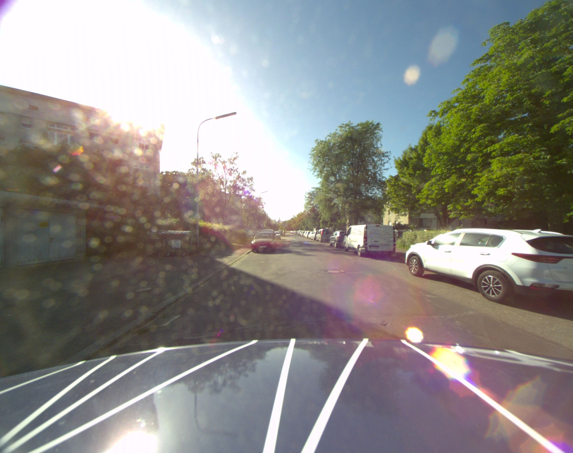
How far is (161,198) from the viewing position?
686 inches

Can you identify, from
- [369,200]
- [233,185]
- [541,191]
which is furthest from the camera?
[233,185]

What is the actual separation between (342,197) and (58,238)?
1318 inches

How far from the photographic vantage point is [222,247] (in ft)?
63.0

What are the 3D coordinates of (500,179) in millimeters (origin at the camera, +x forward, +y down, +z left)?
(7294, -1643, -7503)

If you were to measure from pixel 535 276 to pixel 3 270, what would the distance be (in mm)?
16064

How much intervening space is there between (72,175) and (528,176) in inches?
776

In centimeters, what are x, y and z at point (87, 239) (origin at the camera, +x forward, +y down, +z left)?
(1198, 70, 1072)

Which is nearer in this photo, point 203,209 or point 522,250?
point 522,250

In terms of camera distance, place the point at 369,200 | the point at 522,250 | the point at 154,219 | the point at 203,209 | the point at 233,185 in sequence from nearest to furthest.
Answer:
the point at 522,250, the point at 154,219, the point at 369,200, the point at 233,185, the point at 203,209

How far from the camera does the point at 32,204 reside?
8992mm

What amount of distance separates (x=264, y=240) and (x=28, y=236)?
36.9ft

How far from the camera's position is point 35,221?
9.55m

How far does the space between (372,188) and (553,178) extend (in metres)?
29.0

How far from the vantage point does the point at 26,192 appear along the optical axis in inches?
450

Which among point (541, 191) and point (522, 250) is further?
point (541, 191)

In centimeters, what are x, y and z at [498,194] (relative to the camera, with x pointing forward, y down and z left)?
(760, -114, -774)

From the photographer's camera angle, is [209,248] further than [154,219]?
No

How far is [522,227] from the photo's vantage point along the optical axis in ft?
54.6

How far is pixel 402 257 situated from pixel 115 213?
1685cm

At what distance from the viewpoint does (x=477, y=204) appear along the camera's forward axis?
9008 millimetres

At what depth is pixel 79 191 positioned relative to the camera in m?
11.5

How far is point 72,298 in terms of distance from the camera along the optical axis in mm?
5382
